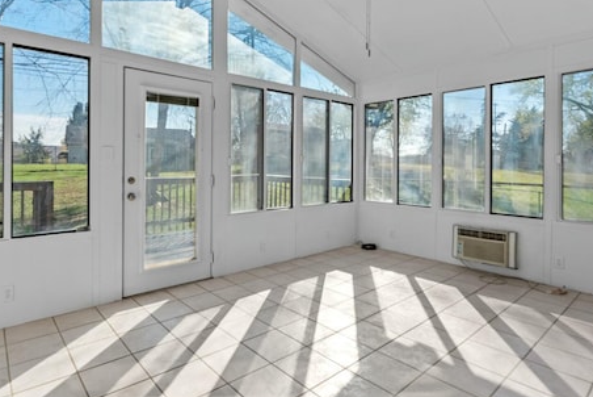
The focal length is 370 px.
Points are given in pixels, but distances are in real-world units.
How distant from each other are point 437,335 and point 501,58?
10.6 feet

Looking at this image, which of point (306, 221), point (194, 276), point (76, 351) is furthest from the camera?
point (306, 221)

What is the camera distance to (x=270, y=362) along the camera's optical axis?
2.51 metres

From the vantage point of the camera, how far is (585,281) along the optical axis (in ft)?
13.5

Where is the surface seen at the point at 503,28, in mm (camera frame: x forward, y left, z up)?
(3991, -2123, 1783)

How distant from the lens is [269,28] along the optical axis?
14.7ft

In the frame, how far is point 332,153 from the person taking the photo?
5491 millimetres

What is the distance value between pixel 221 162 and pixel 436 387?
2786mm

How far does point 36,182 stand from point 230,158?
1927 millimetres

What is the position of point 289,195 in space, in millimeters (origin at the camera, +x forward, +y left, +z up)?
(4904, 119, 58)

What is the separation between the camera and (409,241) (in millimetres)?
5375

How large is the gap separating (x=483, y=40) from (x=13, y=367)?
16.8 ft

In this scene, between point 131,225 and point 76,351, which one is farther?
point 131,225

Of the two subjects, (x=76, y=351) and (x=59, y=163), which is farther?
(x=59, y=163)

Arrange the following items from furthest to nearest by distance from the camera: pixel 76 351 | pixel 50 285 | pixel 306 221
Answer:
pixel 306 221
pixel 50 285
pixel 76 351

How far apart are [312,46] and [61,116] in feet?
10.9

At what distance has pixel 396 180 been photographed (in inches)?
215

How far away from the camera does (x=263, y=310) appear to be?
3.30 meters

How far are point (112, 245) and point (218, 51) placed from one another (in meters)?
2.30

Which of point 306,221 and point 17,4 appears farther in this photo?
point 306,221

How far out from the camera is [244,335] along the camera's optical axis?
2.83 metres

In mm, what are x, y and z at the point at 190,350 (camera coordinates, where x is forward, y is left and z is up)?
(2590, 739, -1032)

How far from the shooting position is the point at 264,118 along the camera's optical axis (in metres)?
4.48
